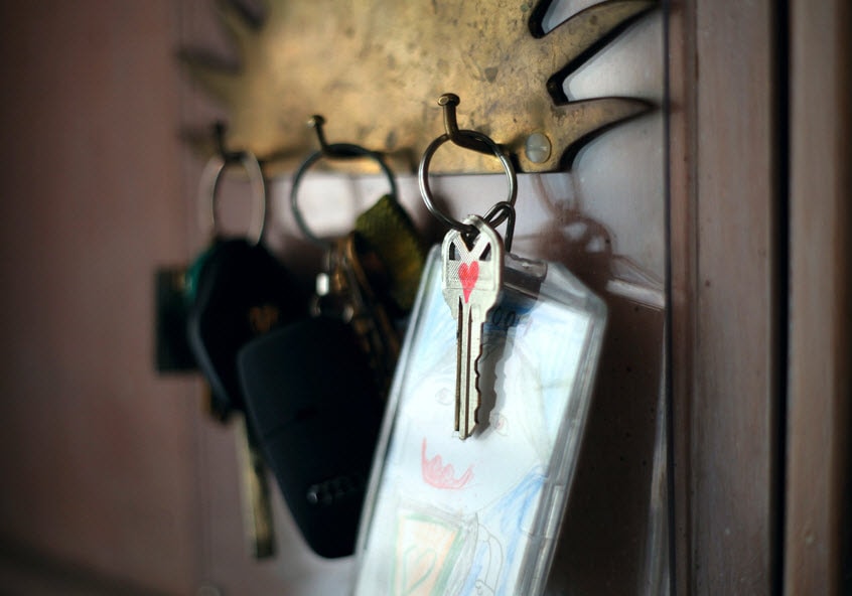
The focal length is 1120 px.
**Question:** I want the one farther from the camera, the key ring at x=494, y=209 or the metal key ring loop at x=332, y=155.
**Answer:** That's the metal key ring loop.

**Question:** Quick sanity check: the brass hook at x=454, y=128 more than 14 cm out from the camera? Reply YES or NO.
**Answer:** YES.

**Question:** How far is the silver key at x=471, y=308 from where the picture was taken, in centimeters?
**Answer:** 24.8 cm, roughly.

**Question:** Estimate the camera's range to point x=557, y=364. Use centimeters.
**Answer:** It's 24.9 cm away.

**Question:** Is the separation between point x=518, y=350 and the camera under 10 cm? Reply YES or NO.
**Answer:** NO.

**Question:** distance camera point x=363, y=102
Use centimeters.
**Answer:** Looks like 31.0 cm.

